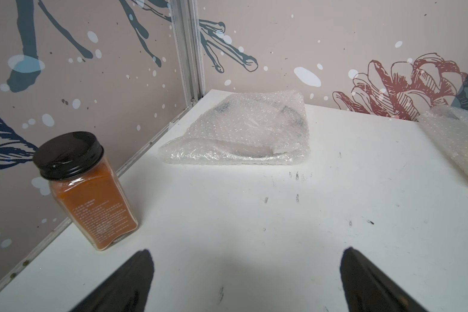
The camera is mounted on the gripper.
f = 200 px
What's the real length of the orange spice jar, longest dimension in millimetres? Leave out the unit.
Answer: 110
